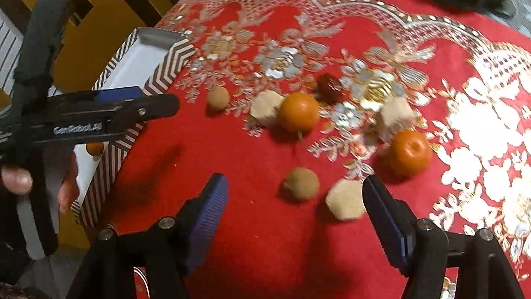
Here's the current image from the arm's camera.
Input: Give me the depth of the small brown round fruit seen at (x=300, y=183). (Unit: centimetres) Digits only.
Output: 15.7
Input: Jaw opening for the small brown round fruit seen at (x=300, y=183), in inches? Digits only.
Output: 1.0
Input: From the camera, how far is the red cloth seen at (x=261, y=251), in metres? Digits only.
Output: 0.161
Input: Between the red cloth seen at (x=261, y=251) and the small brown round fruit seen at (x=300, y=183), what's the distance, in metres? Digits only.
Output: 0.069
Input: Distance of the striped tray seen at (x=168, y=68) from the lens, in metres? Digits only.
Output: 0.274
